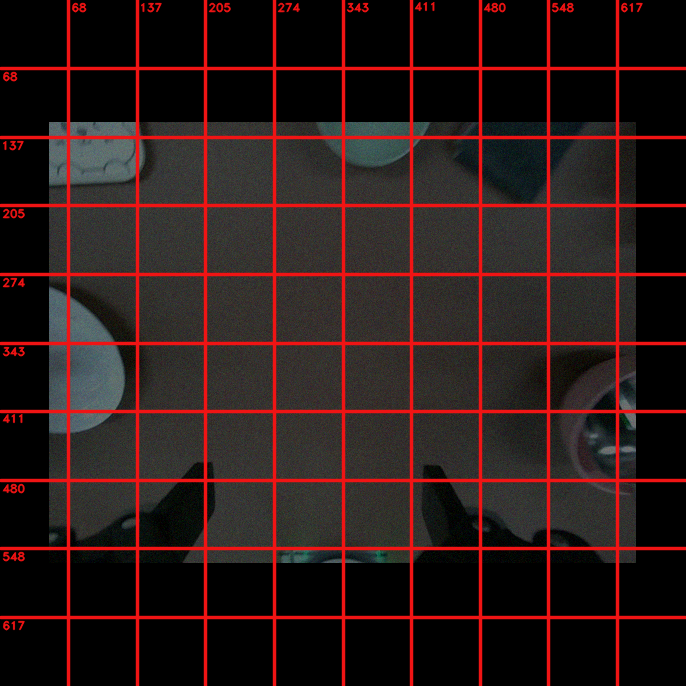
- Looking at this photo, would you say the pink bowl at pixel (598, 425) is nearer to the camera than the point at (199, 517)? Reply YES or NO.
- NO.
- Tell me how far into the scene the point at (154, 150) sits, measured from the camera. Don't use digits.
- Four hundred seventeen millimetres.
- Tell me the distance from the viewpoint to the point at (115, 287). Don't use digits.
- Four hundred seventy-seven millimetres.
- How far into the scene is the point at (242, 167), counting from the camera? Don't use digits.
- Four hundred twenty-three millimetres.
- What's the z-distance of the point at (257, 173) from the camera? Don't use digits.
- Four hundred twenty-five millimetres.
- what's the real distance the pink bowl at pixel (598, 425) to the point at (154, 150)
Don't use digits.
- Six hundred seventy-seven millimetres.
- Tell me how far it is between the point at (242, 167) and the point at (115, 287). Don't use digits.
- Two hundred thirty-eight millimetres.
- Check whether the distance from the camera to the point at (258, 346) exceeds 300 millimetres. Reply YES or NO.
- YES.
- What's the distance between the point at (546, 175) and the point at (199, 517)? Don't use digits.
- Four hundred seventy-seven millimetres.
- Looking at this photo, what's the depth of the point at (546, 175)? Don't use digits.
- Four hundred eight millimetres.
